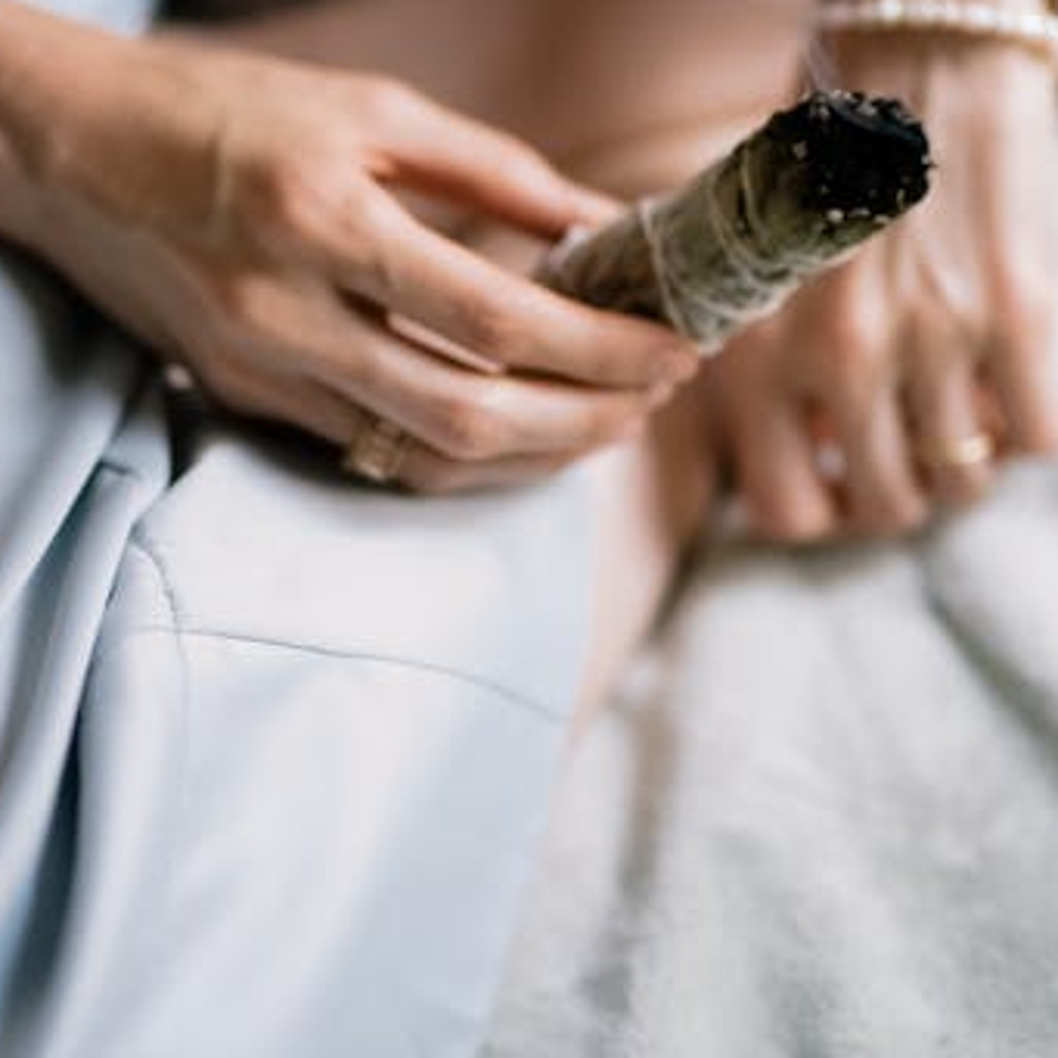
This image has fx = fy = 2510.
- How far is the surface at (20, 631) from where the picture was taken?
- roughly 21.1 inches
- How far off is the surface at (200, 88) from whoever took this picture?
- roughly 22.3 inches
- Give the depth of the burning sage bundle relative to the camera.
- roughly 19.1 inches
